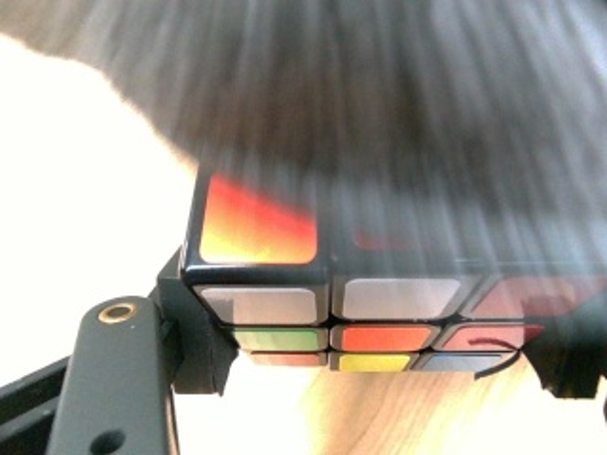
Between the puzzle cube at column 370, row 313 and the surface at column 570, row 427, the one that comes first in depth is the puzzle cube at column 370, row 313.
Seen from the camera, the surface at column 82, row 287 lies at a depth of 16.6 cm.
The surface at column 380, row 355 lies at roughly 9.2 cm from the camera.
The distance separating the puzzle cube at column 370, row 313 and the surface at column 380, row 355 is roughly 2.4 cm.
